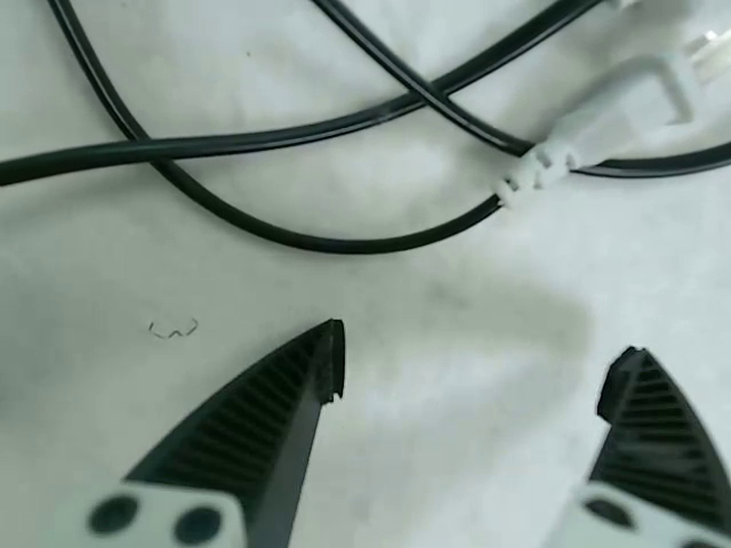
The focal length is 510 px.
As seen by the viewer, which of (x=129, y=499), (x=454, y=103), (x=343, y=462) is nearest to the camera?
(x=129, y=499)

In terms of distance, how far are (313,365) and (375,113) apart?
0.054m

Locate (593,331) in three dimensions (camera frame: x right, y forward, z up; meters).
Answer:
(0.052, 0.124, -0.014)

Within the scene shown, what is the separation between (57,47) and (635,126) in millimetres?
117

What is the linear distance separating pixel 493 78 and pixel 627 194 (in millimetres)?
40

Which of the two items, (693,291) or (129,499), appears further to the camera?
(693,291)

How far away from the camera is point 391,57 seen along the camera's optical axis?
0.318 ft

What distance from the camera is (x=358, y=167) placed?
0.114 m

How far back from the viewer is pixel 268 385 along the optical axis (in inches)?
4.01

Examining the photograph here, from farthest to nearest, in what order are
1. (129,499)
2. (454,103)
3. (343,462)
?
(343,462)
(454,103)
(129,499)

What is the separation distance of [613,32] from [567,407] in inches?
3.38

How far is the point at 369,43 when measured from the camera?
95 millimetres

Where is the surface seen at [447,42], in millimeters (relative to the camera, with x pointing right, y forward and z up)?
(15, 107, 48)

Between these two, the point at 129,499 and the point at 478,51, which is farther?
the point at 478,51

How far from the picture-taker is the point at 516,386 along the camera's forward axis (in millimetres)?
127

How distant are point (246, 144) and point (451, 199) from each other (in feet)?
0.150

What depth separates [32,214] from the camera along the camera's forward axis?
4.60 inches

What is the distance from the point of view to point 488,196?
0.115m

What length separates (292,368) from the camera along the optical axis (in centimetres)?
10.8

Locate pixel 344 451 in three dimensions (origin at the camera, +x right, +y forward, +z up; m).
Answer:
(-0.008, 0.131, -0.045)

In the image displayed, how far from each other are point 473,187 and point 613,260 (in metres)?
0.038

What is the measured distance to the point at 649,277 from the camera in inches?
4.77

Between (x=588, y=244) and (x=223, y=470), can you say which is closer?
(x=223, y=470)
